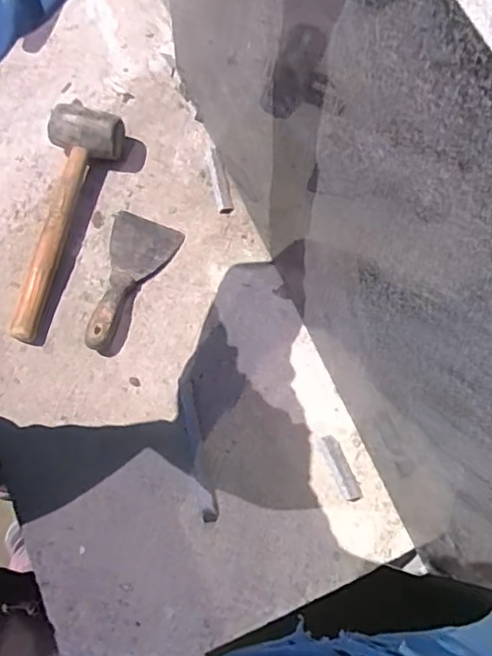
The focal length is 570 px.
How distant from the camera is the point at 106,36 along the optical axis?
2.997 ft

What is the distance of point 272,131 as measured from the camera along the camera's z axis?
2.840ft

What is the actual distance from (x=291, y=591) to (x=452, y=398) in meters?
0.36

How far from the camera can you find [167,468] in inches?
27.42

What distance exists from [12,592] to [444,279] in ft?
1.98

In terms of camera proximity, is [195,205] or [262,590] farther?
[195,205]

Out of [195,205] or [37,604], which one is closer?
[37,604]

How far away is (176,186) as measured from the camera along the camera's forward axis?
0.83m

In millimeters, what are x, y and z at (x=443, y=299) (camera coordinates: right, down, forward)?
(135, -19, 390)

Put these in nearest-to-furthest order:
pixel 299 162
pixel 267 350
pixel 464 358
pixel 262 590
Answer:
1. pixel 464 358
2. pixel 262 590
3. pixel 267 350
4. pixel 299 162

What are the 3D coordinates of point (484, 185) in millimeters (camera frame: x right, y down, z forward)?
(127, -76, 306)

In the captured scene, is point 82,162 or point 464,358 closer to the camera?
point 464,358

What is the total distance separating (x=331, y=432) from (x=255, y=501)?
5.09 inches

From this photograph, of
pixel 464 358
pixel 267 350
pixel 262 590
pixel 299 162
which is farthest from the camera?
pixel 299 162

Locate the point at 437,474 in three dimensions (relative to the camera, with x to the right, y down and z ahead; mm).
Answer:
(177, 136, 524)

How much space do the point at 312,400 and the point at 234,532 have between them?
189 millimetres

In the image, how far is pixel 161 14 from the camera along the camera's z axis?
3.018 ft

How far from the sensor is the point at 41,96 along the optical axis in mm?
877

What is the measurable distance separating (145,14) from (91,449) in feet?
2.24

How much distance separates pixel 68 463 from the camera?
0.69 metres

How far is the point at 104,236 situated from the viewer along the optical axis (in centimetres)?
79.7

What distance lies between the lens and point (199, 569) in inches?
26.08

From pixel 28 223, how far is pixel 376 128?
0.57m
